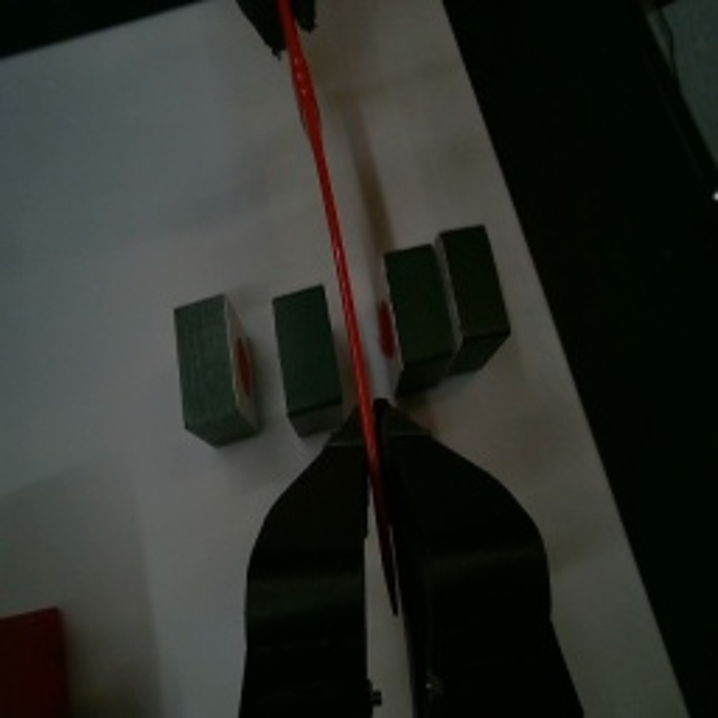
<question>What distance separates the white cutting board at 141,169 from the camera?
A. 9.7 centimetres
B. 14.1 centimetres
C. 20.3 centimetres</question>
<answer>C.</answer>
<question>Please compare the surface at 483,371 and the surface at 497,559 and say which is nearer to the camera.
A. the surface at 497,559
B. the surface at 483,371</question>
<answer>A.</answer>
<question>Estimate how far from the lens the surface at 500,68 is.
A. 9.9 centimetres
B. 21.2 centimetres
C. 45.4 centimetres</question>
<answer>B.</answer>
<question>Range to the surface at 680,290?
A. 9.5 centimetres
B. 18.7 centimetres</question>
<answer>B.</answer>
<question>What is the depth value of the surface at 192,604?
A. 25.0 centimetres
B. 16.3 centimetres</question>
<answer>B.</answer>
<question>How far does the camera sit from the surface at 366,270?
A. 34.2 centimetres
B. 105.3 centimetres
C. 19.5 centimetres
D. 60.0 centimetres</question>
<answer>C.</answer>
